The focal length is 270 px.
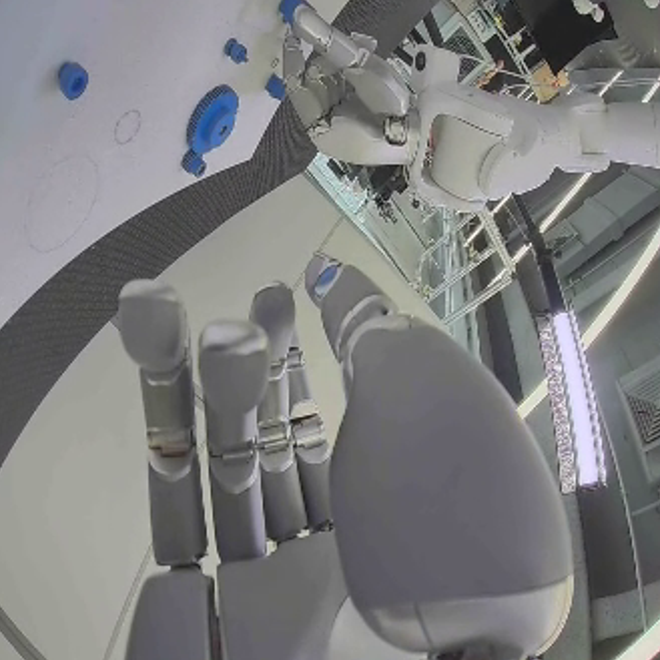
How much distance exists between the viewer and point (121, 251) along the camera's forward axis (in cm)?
25.1

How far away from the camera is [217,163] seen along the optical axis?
1.080ft

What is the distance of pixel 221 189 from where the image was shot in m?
0.406

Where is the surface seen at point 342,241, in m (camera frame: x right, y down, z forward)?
(0.063, -0.396, 1.499)

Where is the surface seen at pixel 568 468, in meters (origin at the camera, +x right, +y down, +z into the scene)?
(0.527, 0.233, 0.417)

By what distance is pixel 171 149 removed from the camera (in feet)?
0.726

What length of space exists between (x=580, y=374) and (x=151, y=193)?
2.703 ft

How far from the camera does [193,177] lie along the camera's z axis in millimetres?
298

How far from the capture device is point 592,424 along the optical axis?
0.406 metres

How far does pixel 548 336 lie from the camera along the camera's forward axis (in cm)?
55.2

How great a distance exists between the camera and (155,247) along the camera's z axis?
32.3 centimetres

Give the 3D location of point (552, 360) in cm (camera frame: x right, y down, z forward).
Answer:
(54.9, 4.6, 52.8)

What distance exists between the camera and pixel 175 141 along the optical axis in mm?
219
